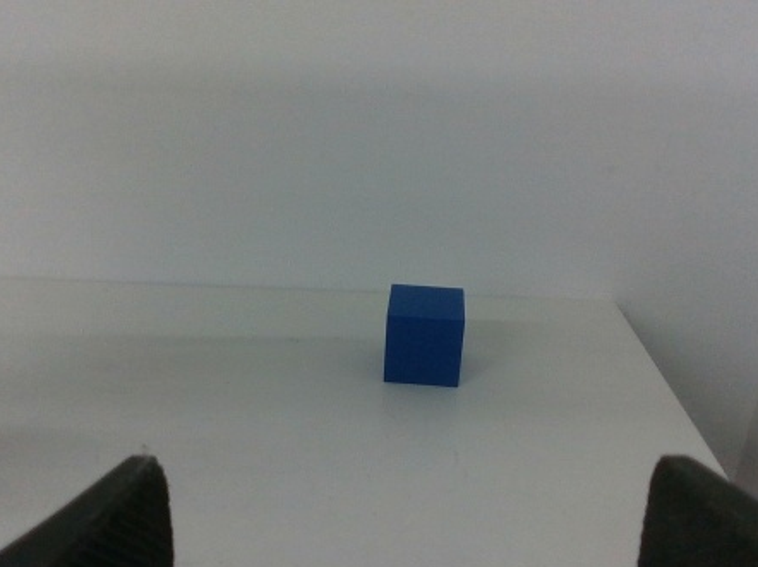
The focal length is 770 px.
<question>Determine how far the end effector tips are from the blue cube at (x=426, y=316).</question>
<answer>Around 0.379 m</answer>
